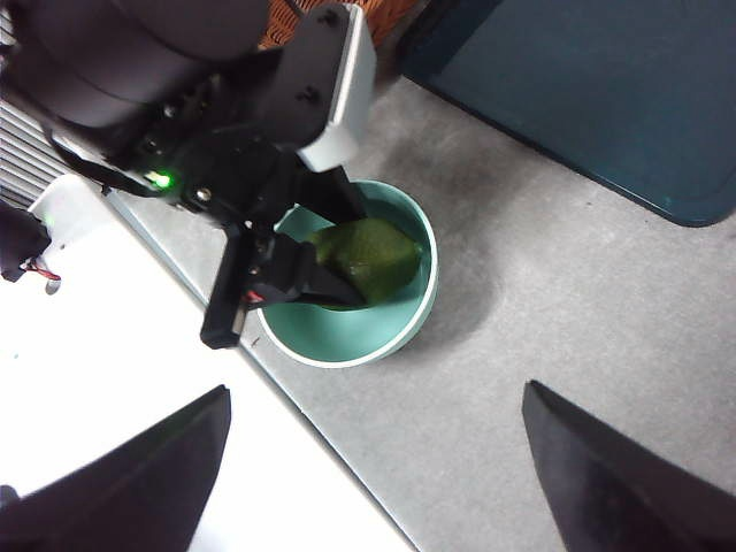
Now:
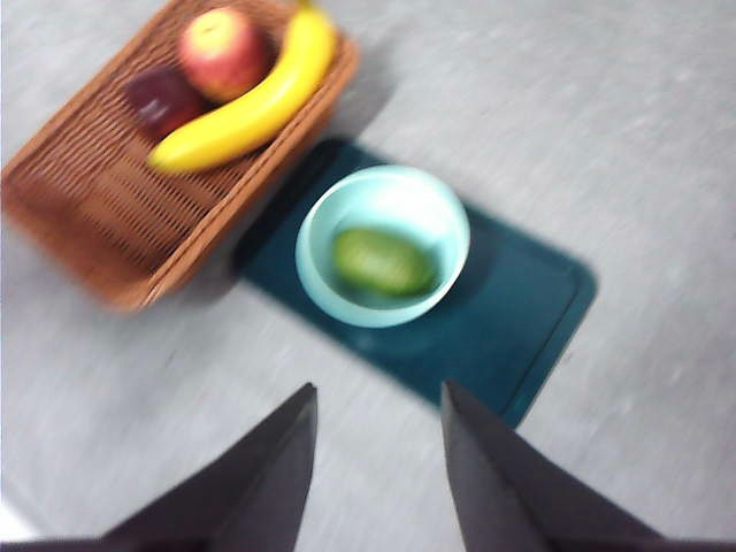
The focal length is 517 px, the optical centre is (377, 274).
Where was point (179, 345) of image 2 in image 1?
hidden
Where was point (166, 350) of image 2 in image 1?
hidden
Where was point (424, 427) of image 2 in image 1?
[611, 210]
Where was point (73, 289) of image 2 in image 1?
hidden
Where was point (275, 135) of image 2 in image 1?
out of view
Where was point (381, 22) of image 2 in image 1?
out of view
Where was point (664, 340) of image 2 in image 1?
out of view
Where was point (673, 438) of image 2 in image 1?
out of view
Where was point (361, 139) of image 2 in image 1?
out of view
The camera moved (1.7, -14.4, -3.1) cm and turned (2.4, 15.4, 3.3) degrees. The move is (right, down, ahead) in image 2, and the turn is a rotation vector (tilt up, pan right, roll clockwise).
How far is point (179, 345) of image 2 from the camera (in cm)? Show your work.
Match in image 1: hidden, so can't triangulate
Depth ≈ 42.6 cm
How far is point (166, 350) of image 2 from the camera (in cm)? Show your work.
Match in image 1: hidden, so can't triangulate
Depth ≈ 42.6 cm
